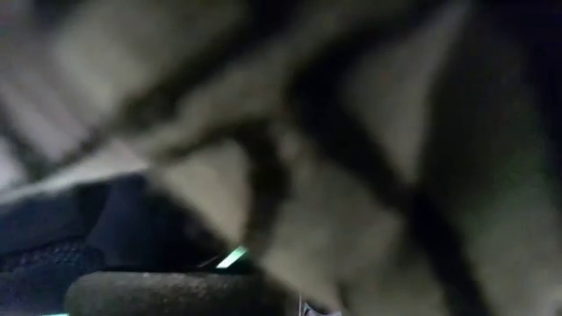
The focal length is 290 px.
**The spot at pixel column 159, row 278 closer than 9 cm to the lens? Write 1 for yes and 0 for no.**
1

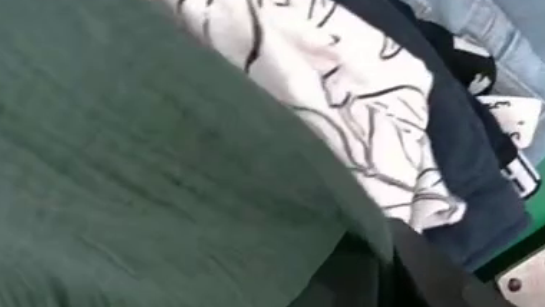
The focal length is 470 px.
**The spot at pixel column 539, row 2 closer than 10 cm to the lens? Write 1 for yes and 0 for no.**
0

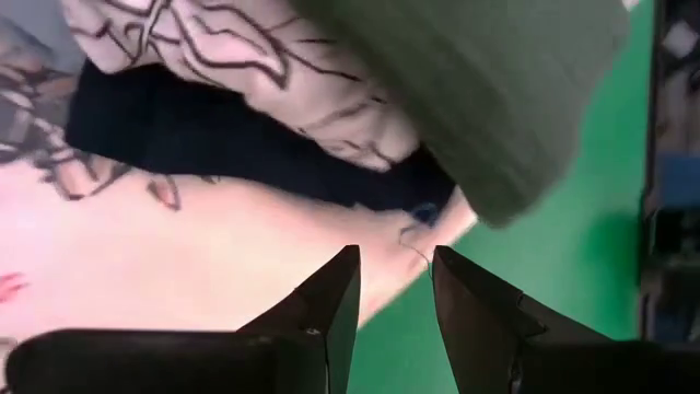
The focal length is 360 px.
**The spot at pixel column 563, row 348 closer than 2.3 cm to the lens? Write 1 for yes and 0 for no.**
0

